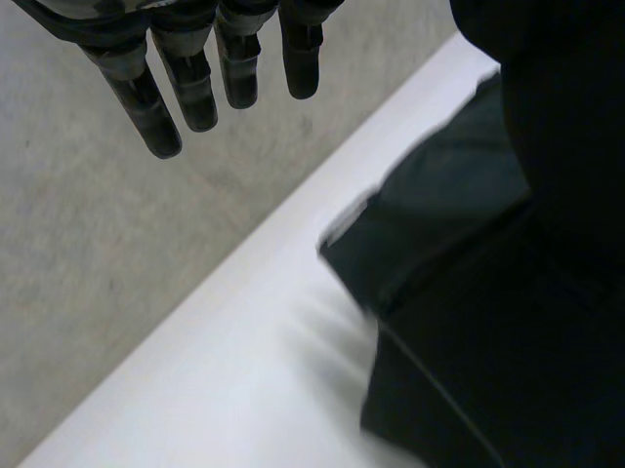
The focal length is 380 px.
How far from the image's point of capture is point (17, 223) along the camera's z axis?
532 mm

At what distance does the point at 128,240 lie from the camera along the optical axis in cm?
59.4

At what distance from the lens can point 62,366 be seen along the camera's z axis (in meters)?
0.574

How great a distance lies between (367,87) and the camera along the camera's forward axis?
2.438 ft

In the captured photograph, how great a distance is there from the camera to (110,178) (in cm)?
57.5

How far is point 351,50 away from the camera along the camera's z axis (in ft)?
2.359

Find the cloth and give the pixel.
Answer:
[468,340]

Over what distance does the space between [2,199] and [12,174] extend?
0.037 metres

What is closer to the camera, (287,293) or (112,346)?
(287,293)

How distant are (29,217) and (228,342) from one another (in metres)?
0.367

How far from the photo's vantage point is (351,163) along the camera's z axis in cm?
59.2

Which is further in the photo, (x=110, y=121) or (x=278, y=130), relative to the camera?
(x=278, y=130)

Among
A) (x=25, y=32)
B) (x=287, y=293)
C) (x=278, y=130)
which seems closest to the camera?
(x=287, y=293)

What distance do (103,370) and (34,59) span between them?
464 millimetres

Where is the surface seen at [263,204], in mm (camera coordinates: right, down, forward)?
(-89, -59, 680)

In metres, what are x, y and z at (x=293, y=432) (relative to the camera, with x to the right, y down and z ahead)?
(-0.013, 0.131, 0.255)

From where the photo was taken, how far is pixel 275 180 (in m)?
0.685

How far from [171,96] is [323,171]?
0.892ft
